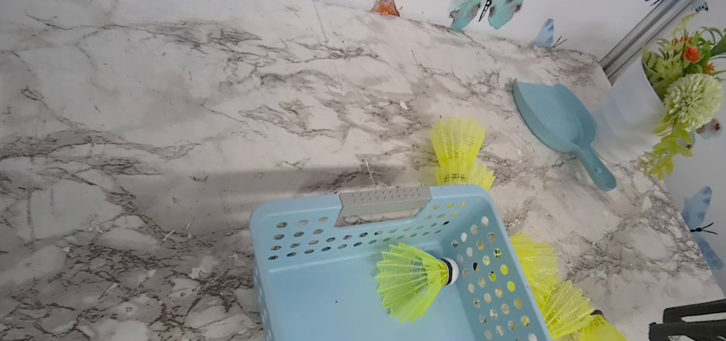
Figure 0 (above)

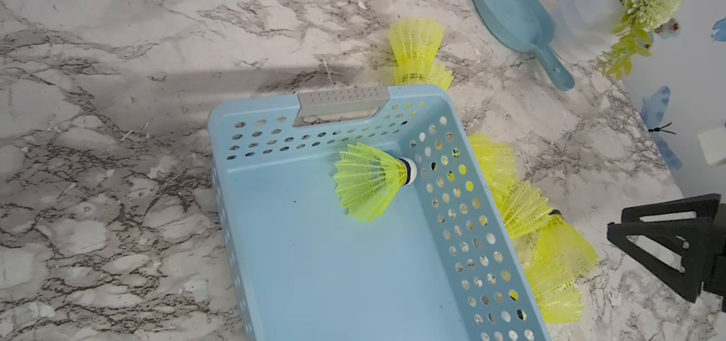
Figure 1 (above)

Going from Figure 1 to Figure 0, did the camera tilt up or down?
Up.
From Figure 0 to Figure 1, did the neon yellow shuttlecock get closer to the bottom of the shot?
No.
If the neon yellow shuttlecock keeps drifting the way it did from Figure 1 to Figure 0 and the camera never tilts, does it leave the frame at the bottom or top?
Bottom.
